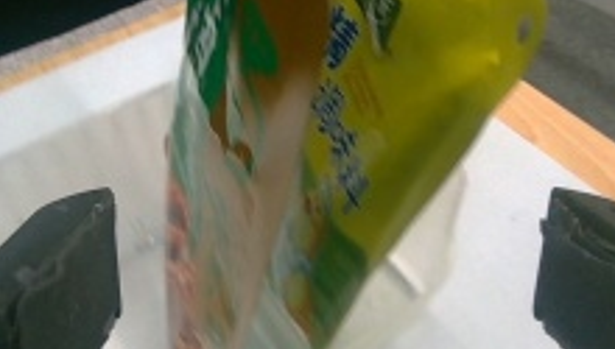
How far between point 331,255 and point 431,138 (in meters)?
0.071

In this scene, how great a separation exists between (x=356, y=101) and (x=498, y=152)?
0.638 ft

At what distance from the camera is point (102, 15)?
1.386 m

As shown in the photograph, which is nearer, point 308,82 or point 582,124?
point 308,82

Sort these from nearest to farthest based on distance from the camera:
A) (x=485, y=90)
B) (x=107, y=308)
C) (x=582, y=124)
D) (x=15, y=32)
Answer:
(x=107, y=308) → (x=485, y=90) → (x=582, y=124) → (x=15, y=32)

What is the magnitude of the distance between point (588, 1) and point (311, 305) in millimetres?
1601

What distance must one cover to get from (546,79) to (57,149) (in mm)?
1317

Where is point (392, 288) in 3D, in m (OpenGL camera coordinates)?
(0.044, -0.060, -0.320)

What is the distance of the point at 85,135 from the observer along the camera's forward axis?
27.8 cm

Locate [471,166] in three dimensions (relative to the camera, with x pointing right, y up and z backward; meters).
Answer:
(0.100, 0.005, -0.381)

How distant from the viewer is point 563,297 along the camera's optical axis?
8.9 centimetres

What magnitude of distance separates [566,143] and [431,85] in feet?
0.911

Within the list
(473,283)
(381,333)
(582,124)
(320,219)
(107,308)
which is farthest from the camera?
(582,124)

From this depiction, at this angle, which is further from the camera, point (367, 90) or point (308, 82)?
point (367, 90)

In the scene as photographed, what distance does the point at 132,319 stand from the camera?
311 millimetres

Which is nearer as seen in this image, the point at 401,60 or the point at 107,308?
the point at 107,308

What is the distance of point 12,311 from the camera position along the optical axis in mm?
63

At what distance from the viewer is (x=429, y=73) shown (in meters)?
0.179

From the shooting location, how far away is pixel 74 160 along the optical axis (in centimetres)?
28.2

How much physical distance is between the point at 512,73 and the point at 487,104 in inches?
0.41

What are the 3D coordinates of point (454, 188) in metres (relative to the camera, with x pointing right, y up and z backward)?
(0.066, -0.006, -0.279)

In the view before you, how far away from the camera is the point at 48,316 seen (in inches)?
2.74

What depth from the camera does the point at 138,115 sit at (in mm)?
290
